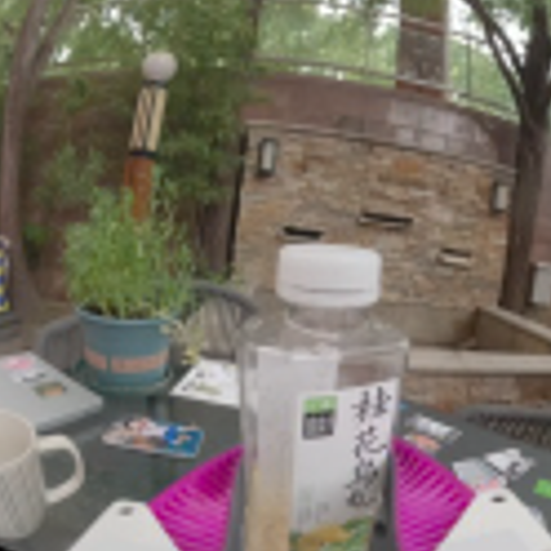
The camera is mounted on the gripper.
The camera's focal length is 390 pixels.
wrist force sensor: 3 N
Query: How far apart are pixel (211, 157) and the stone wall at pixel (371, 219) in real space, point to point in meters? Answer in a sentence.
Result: The actual distance between pixel (211, 157) and the stone wall at pixel (371, 219) is close to 1.45 m.
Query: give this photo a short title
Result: clear bottle on a patio table
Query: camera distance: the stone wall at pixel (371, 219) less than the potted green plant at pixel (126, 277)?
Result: no
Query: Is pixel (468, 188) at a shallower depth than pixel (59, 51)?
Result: no
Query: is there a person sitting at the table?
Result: no, nobody is visible at the table.
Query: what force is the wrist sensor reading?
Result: 3 N
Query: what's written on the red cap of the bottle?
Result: the bottle's cap is actually white, and i can't see any writing on it.
